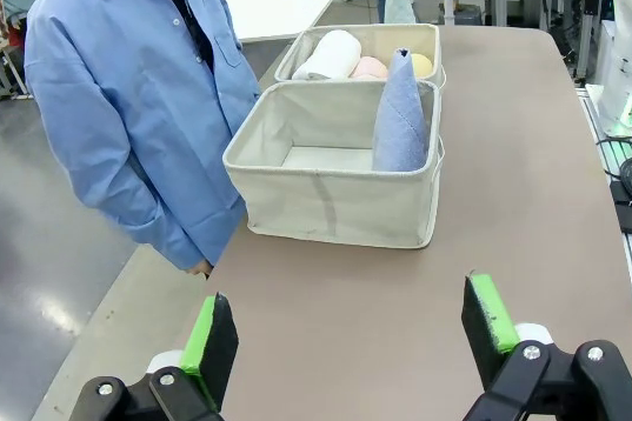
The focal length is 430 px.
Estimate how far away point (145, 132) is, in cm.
55.3
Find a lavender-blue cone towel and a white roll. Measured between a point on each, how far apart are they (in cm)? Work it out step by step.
Lavender-blue cone towel: at (400, 115), depth ≈ 57.8 cm
White roll: at (327, 57), depth ≈ 76.6 cm
Gap across the image ≈ 16.2 cm
Depth gap = 76.6 - 57.8 = 18.8 cm
Straight-line distance = sqrt(gap across the image^2 + depth gap^2) = sqrt(16.2^2 + 18.8^2) = 24.8 cm
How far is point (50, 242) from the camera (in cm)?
209.2
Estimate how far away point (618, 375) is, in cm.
7.0
